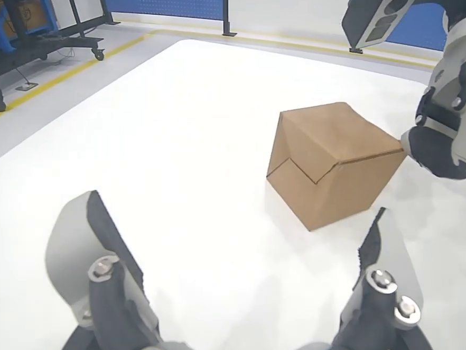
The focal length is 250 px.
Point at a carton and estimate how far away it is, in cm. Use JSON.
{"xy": [331, 163], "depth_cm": 19.2}
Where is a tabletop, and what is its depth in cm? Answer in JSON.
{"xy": [136, 127], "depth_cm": 33.3}
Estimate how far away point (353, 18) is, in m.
0.204
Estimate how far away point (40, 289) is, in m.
0.175
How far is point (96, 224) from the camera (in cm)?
8.4
